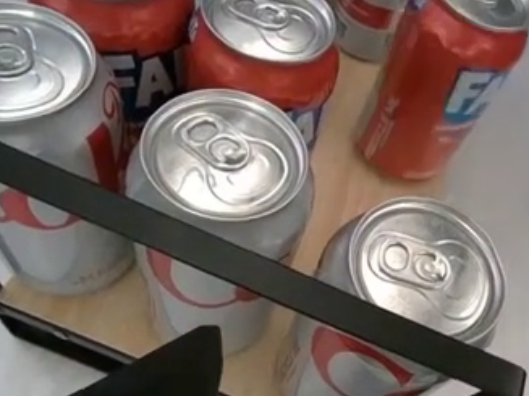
[request] In an image editor, if I drag the red can @ (x=461, y=34) horizontally until it overlaps the gripper, which direction, right or left, do I drag? Return JSON.
[reply] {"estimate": "left"}
[request] If you listed the objects in the order a Hebrew reader scans a line, which comes last, the silver can @ (x=8, y=71) or the red can @ (x=461, y=34)? Return JSON.
[reply] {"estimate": "the silver can"}
[request] If the silver can @ (x=8, y=71) and the silver-and-red cola can @ (x=411, y=257) were swept rightward together in the camera's view, which of the silver-and-red cola can @ (x=411, y=257) or the silver can @ (x=8, y=71) would be at the back, liable to be bumped from behind? Return JSON.
[reply] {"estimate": "the silver can"}
[request] After turning the picture upside down, would the silver-and-red cola can @ (x=411, y=257) end up nearer the top edge than the red can @ (x=461, y=34)? Return JSON.
[reply] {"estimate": "yes"}
